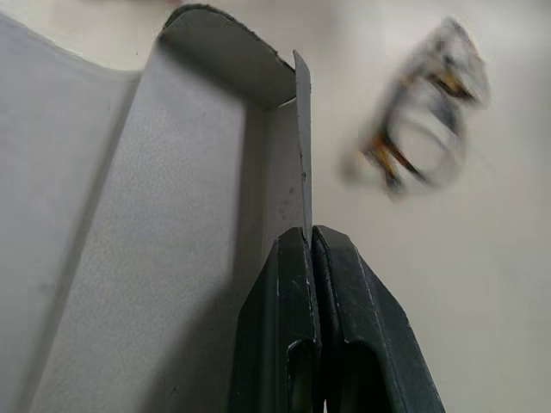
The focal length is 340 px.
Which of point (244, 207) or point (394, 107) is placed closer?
point (244, 207)

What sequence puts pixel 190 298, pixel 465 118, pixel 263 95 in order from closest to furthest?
pixel 190 298 < pixel 263 95 < pixel 465 118

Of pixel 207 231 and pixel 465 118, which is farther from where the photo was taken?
pixel 465 118

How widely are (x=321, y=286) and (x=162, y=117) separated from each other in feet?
0.292

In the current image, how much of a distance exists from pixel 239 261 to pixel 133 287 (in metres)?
0.032

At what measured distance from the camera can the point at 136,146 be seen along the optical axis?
111 millimetres

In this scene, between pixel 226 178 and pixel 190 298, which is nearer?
pixel 190 298

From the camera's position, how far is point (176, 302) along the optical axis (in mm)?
89

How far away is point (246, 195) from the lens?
12.3cm

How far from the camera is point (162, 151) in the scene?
11.4 centimetres

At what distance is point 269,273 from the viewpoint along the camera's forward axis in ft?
0.230

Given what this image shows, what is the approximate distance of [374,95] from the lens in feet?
0.597

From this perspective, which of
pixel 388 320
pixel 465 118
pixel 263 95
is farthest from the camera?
pixel 465 118

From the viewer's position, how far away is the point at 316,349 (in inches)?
2.30

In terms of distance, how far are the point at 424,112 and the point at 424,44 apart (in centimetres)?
6.0

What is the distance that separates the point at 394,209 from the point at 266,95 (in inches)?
2.99

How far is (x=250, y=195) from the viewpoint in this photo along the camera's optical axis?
124mm

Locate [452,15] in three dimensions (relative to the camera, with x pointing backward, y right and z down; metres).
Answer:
(-0.229, 0.121, -0.134)

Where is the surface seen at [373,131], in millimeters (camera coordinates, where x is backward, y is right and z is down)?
(-169, 49, -39)

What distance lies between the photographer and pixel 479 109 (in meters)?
0.188

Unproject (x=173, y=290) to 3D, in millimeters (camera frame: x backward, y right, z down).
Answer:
(-90, -27, 22)

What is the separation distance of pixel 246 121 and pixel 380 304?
10.0 cm

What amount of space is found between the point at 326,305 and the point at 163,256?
0.051 meters
